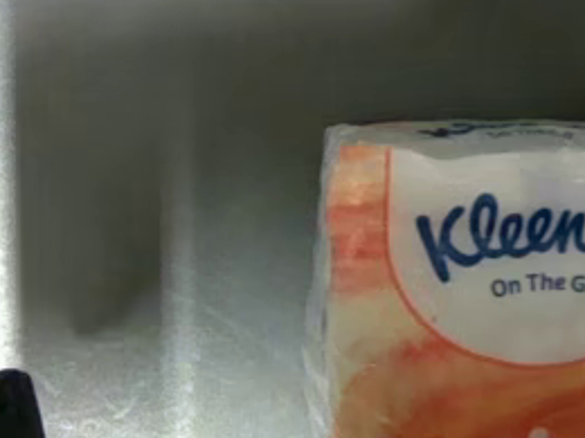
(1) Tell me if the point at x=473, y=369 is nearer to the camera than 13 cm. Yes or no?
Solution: yes
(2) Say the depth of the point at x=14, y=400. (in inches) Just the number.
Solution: 3.9
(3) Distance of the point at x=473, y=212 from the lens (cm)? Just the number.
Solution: 7.7
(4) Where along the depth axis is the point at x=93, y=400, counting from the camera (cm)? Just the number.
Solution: 11.7
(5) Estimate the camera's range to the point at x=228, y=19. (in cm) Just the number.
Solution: 10.3
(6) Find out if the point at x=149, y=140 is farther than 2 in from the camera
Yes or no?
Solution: yes
